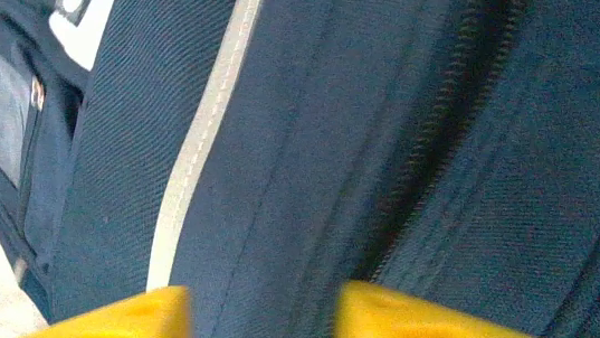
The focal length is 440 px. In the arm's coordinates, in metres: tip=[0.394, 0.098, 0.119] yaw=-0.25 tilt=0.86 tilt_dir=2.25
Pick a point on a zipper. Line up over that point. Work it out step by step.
Zipper: at (37, 100)
Spot straight below the gripper: (349, 270)
Offset right in the image ≈ -0.195 m
Offset up in the image ≈ 0.064 m
Image right, in the arm's axes = (cos(yaw), sin(yaw)) = (cos(-0.25), sin(-0.25)) = (0.969, -0.247)
Image up, in the arm's axes = (-sin(yaw), cos(yaw)) = (0.247, 0.969)
Move = offset right * image right + offset up * image up = -0.195 * (0.969, -0.247) + 0.064 * (0.247, 0.969) = (-0.173, 0.110) m
New position = tip + move = (0.394, 0.098) + (-0.173, 0.110) = (0.221, 0.208) m
Distance to move = sqrt((-0.173)^2 + 0.110^2) = 0.205 m
Lined up to begin with (within 0.02 m)? 0.205 >= 0.02, so no
